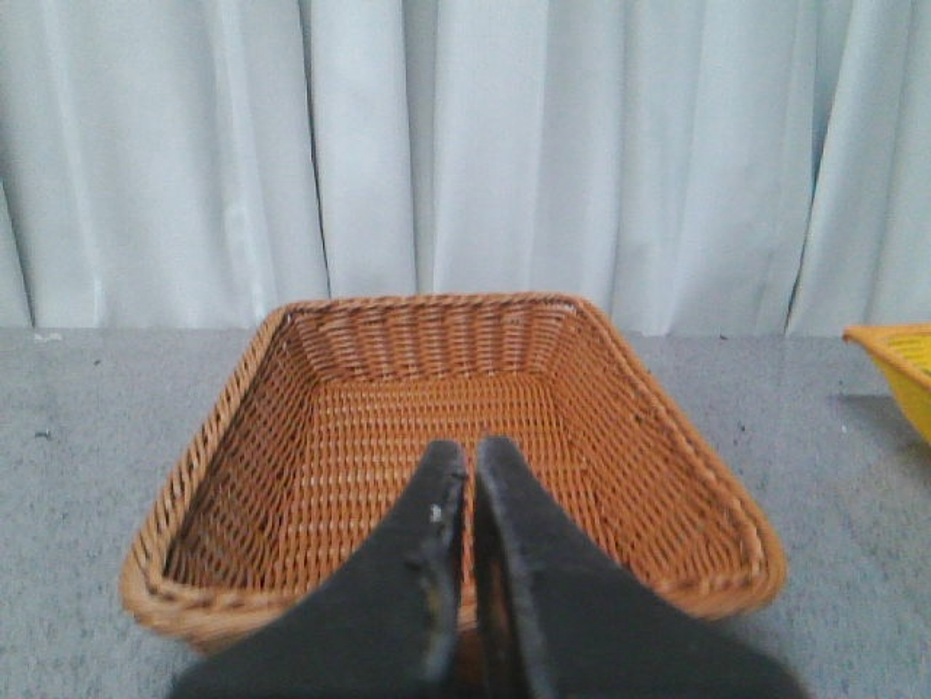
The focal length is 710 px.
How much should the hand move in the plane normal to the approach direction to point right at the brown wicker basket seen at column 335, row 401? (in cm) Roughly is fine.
Left by 9 cm and down by 16 cm
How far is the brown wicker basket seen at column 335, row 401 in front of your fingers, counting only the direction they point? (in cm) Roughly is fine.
35 cm
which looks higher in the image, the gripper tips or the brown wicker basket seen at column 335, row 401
The brown wicker basket seen at column 335, row 401
